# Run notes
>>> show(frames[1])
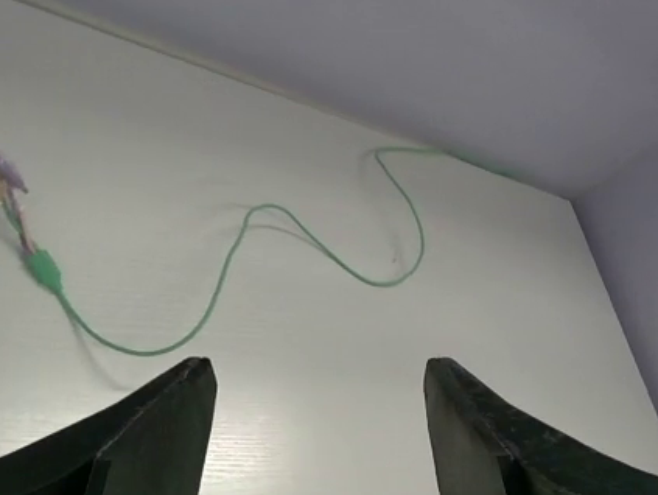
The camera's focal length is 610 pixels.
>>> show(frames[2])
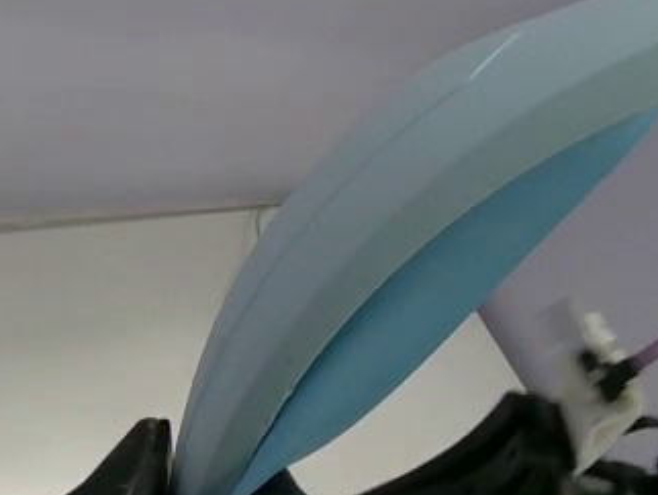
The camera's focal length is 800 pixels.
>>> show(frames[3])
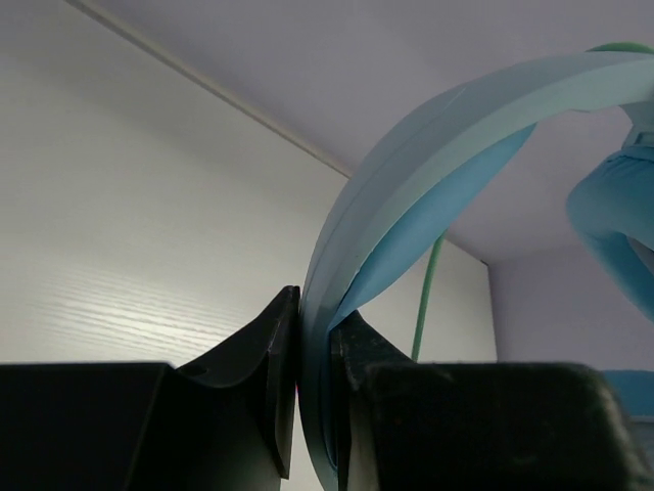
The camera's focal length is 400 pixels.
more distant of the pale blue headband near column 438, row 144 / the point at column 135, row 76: point at column 135, row 76
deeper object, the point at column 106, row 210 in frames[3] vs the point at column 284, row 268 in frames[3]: point at column 284, row 268 in frames[3]
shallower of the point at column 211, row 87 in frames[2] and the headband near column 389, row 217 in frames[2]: headband near column 389, row 217 in frames[2]
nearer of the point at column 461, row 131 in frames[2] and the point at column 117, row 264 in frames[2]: point at column 461, row 131 in frames[2]
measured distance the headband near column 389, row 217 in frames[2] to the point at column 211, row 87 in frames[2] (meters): 0.654
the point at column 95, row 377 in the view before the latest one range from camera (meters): 0.666
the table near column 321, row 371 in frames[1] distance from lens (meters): 0.520
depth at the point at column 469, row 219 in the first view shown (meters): 0.784
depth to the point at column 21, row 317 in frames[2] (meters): 0.660
